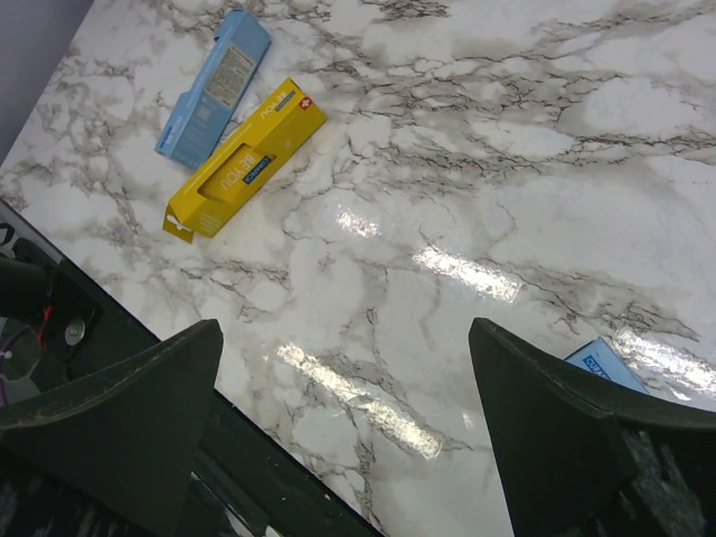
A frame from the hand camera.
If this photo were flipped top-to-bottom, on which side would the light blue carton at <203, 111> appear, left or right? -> Left.
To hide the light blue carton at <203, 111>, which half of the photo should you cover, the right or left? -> Left.
